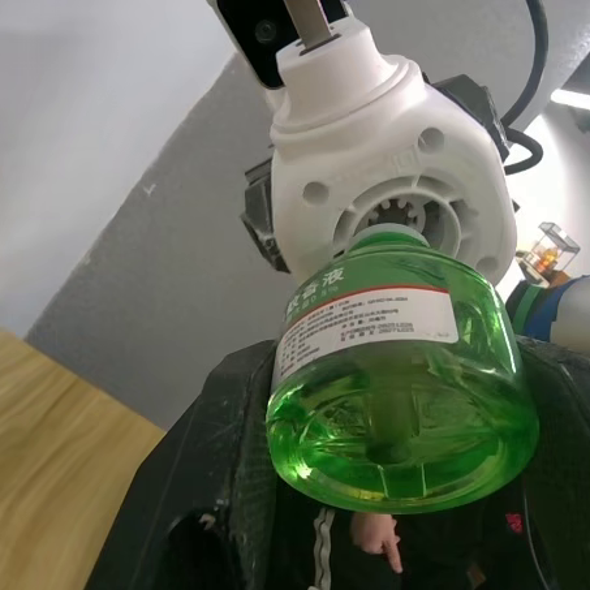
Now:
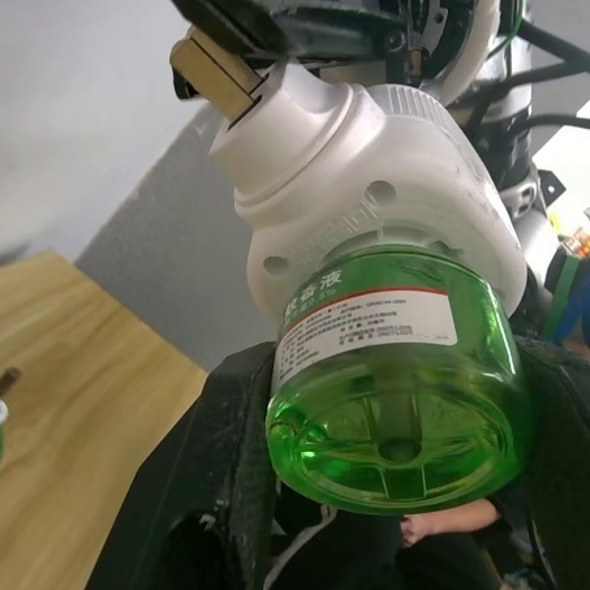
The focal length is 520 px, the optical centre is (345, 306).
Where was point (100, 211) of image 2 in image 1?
[50, 281]
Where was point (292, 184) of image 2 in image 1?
moved
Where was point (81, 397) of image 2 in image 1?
[37, 484]
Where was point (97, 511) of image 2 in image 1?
out of view
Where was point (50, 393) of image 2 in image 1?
[2, 485]
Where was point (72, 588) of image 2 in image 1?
out of view
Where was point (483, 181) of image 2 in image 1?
moved
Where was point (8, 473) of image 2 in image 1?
out of view
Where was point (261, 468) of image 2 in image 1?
on the gripper
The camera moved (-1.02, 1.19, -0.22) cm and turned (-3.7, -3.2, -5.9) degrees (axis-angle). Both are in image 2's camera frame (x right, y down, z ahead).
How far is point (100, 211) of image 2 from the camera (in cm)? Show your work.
Same point in image 1: (50, 281)
Lens distortion: small
Without the rotation = (50, 281) rotated by (3.7, 3.2, 5.9) degrees = (91, 220)
Parallax in x = 91 - 100 = -9 px, too small to triangulate
Estimated depth ≈ 63.3 cm
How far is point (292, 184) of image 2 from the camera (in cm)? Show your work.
Same point in image 1: it moved, so can't triangulate
Estimated depth ≈ 9.5 cm
